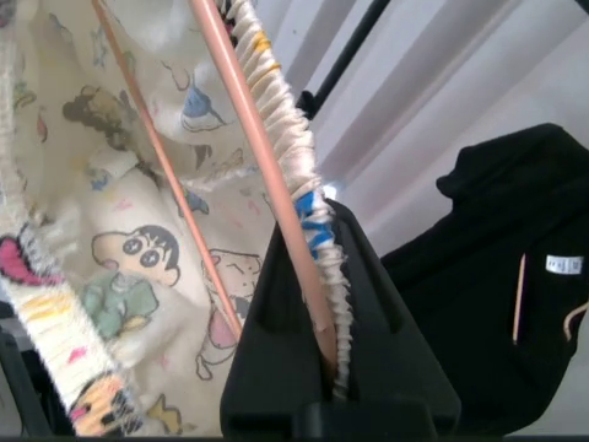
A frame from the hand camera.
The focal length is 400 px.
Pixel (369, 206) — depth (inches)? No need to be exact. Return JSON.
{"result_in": 51}
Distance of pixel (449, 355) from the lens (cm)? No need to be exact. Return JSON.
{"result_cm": 52}
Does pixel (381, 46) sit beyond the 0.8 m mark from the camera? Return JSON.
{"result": true}
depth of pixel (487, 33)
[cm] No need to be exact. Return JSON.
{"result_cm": 85}
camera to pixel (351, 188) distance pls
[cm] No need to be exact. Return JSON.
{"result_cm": 137}
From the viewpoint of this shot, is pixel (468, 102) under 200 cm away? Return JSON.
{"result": true}
